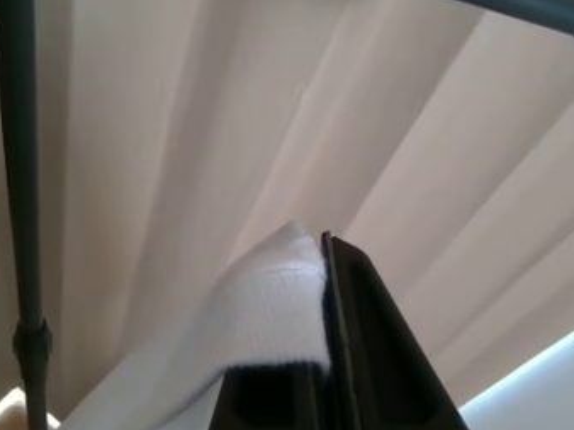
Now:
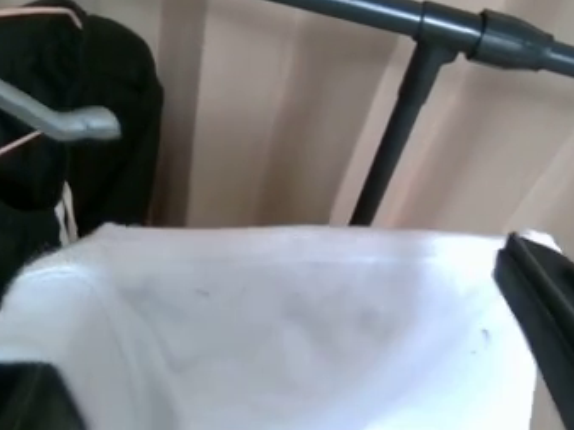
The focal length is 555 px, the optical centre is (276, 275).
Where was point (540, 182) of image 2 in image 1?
[312, 93]
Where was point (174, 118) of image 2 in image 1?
out of view
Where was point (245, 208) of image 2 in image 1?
out of view
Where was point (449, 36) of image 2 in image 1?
out of view
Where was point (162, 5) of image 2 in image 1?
out of view
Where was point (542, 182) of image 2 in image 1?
[314, 93]
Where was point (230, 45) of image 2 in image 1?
out of view
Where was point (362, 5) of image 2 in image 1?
out of view
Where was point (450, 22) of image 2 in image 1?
out of view
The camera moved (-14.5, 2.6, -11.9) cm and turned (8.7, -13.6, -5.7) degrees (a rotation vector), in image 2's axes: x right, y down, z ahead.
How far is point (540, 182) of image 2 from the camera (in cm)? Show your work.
Same point in image 1: (312, 93)
Lens distortion: small
Without the rotation = (312, 93) rotated by (-8.7, 13.6, 5.7) degrees = (459, 188)
Shift in x = 459 - 540 = -81 px
Pixels from centre = 459 - 276 = 183 px
Depth = (focal length * move right - pixels from centre * move ahead) / shift = (555 * (-14.5) - 183 * (-11.9)) / (-81) = (-8047.5 - (-2177.7)) / (-81) = -5869.8 / (-81) = 72.5 cm
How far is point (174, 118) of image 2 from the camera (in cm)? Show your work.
Same point in image 1: out of view, so can't triangulate
Depth by eye: about 70.3 cm
